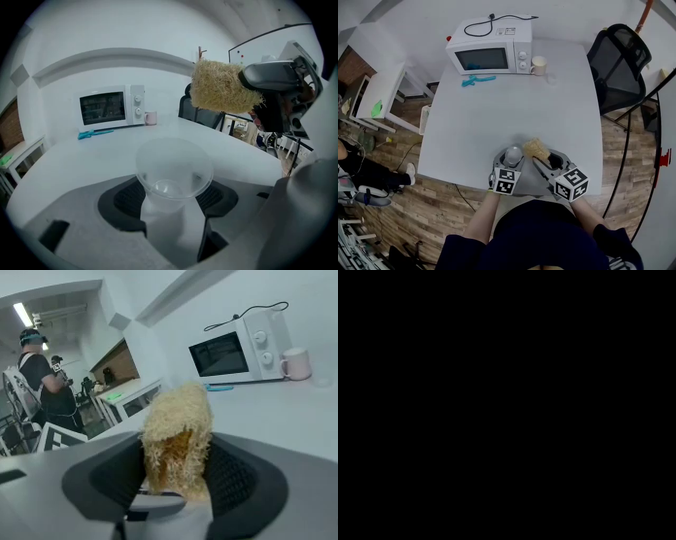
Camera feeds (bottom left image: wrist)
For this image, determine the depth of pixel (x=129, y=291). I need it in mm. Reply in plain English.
The range from the camera to pixel (x=129, y=291) is 1238 millimetres.

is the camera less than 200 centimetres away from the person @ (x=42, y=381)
Yes

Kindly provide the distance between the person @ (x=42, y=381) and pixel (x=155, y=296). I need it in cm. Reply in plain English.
The real-world distance between the person @ (x=42, y=381) and pixel (x=155, y=296) is approximately 120.7 centimetres.

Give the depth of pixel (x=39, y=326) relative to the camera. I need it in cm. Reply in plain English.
The camera is separated from pixel (x=39, y=326) by 270.6 centimetres.

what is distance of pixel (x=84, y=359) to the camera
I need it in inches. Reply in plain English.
From the viewpoint of this photo, pixel (x=84, y=359) is 178.1 inches away.

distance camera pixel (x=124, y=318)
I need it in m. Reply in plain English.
Looking through the camera, pixel (x=124, y=318) is about 1.437 metres away.

